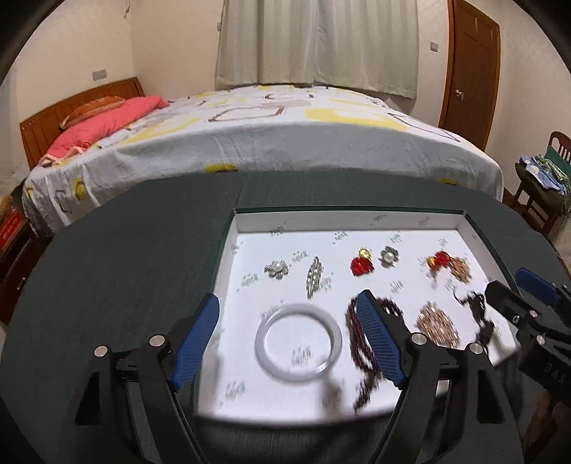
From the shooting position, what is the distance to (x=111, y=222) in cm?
30.8

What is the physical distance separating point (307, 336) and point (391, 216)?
0.588ft

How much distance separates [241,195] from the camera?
1.195 feet

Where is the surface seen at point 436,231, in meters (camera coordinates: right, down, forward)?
(0.214, -0.011, 0.263)

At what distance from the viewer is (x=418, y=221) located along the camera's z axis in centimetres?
25.9

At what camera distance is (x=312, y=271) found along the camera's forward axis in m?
0.221

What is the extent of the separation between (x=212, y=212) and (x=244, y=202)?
0.054 m

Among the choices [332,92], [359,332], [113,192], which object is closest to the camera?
[359,332]

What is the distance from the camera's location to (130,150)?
1.458 ft

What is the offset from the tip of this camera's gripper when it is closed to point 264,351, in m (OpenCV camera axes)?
(-0.019, 0.055, 0.028)

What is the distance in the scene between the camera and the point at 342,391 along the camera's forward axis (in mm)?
133

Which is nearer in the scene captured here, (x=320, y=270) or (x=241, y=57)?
(x=320, y=270)

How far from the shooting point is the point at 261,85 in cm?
139.2

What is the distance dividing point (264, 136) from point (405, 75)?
175.2 cm

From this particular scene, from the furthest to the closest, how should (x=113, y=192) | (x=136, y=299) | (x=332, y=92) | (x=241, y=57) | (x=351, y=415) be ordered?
1. (x=241, y=57)
2. (x=332, y=92)
3. (x=113, y=192)
4. (x=136, y=299)
5. (x=351, y=415)

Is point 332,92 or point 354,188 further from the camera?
point 332,92

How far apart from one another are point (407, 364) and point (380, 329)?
0.073 ft

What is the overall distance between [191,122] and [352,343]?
68.1 cm

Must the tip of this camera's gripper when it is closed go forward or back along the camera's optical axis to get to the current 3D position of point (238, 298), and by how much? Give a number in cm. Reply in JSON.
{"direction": "forward", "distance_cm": 6.7}

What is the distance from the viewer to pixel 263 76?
4.436 feet

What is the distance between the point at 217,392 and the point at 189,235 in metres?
0.206

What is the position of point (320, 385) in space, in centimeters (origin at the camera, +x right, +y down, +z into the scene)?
(2.5, 11.2, 13.8)

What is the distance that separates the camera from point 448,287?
7.68 inches

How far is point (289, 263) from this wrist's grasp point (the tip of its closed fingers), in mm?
99

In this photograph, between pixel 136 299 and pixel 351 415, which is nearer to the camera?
pixel 351 415

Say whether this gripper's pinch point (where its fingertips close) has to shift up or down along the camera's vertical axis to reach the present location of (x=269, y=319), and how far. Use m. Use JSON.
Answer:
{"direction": "down", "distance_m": 0.035}

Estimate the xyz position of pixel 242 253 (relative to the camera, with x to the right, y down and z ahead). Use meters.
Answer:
(-0.051, 0.017, 0.240)
